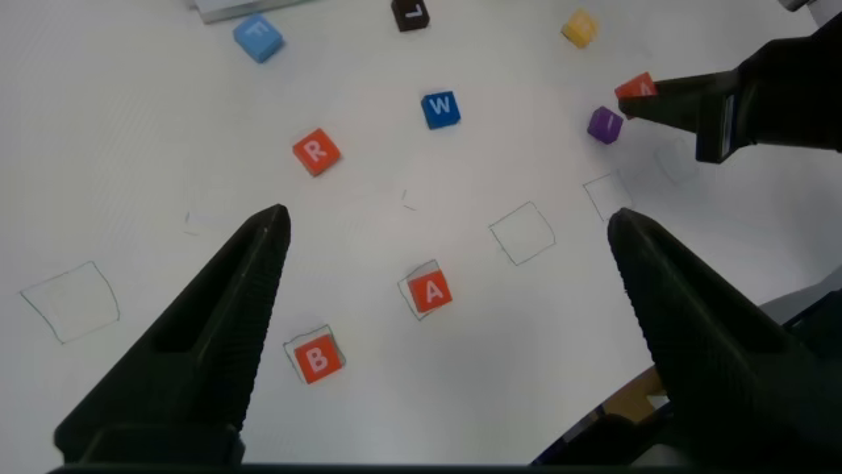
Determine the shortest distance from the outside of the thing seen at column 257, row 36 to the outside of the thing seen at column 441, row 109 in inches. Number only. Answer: 5.3
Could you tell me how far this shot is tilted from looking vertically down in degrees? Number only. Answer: 19
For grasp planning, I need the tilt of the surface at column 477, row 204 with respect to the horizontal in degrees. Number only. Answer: 0
